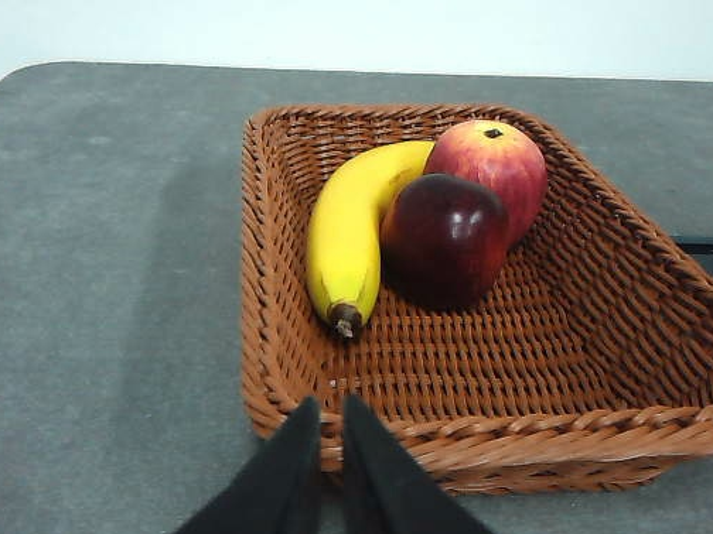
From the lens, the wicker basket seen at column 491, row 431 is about 0.201m away.
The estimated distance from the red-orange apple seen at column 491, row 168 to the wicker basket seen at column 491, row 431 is 0.182m.
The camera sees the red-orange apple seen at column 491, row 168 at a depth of 0.348m.
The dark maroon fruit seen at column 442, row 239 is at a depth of 0.309m.
